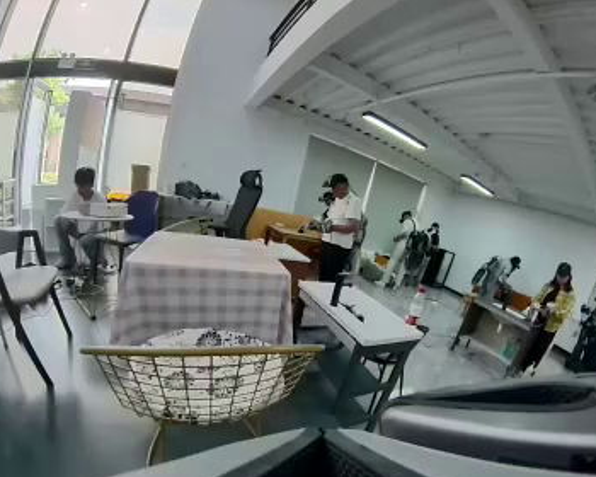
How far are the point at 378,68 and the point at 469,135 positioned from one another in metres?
1.787

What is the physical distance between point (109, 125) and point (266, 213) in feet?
9.713

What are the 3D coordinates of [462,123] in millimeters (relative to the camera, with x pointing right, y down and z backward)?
(2192, -1705, -3175)

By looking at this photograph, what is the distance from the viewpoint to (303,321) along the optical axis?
1.829 metres

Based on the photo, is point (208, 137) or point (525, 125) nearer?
point (525, 125)

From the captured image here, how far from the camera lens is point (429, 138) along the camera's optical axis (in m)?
4.081

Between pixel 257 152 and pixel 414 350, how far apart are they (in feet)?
12.798

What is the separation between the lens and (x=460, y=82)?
218.6 centimetres

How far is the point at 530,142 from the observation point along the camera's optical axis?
2.661m

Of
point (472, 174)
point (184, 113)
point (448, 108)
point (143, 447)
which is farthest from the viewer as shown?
point (472, 174)

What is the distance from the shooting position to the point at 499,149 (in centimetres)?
331.7

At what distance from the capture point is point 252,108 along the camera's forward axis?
4306mm

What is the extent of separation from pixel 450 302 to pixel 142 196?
5.759 meters

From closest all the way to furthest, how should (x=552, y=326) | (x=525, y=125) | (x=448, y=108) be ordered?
1. (x=552, y=326)
2. (x=525, y=125)
3. (x=448, y=108)

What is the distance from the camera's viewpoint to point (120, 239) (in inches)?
77.80

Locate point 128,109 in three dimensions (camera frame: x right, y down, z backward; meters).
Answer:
(-2.733, -2.207, -3.844)

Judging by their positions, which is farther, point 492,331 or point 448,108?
point 448,108

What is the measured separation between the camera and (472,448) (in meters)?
0.047

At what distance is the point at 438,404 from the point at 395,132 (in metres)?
3.961

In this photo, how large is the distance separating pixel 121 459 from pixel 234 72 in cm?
490.6

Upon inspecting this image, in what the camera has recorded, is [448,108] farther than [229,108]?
No

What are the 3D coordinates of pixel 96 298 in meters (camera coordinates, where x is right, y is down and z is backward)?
(-1.618, 0.393, -1.761)

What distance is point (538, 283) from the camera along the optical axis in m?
4.119
